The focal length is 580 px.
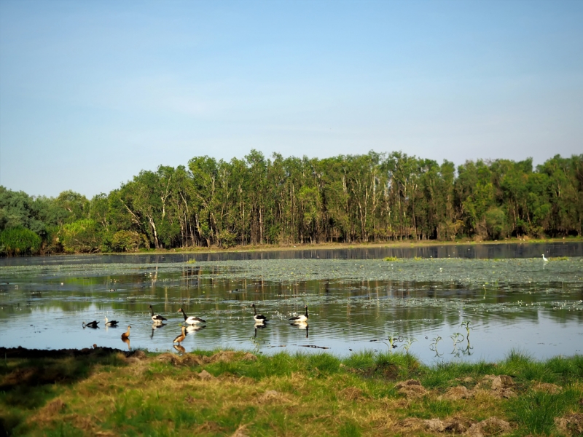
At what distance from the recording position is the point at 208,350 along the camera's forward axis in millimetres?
15602

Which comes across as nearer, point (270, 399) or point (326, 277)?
point (270, 399)

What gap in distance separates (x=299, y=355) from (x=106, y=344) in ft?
24.8

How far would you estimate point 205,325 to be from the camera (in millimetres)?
21703

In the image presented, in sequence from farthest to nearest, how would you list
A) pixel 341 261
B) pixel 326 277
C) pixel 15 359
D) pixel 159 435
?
1. pixel 341 261
2. pixel 326 277
3. pixel 15 359
4. pixel 159 435

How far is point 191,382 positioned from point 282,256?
68.3 metres

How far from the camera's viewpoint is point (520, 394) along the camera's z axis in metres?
10.7

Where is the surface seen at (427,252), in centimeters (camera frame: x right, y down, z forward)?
(1797, 448, 7631)

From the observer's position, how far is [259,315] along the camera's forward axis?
21.9 meters

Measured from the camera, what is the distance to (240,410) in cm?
888

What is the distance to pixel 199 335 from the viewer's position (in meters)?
19.7

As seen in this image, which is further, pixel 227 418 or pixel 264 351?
pixel 264 351

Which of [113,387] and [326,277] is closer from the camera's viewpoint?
[113,387]

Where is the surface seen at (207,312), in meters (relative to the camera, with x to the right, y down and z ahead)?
(-3.70, 4.11, 25.36)

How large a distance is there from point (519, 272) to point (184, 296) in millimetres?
22779

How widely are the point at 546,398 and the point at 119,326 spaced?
54.8 feet

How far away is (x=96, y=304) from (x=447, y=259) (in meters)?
36.5

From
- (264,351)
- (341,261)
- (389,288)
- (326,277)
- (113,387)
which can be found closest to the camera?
(113,387)

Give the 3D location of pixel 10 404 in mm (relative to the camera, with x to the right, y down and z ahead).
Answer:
(-4194, 2780, 8617)

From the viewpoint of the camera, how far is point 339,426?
8680mm

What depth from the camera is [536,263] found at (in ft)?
154

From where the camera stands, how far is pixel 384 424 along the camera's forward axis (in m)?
9.01

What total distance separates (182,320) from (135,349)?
27.5 feet
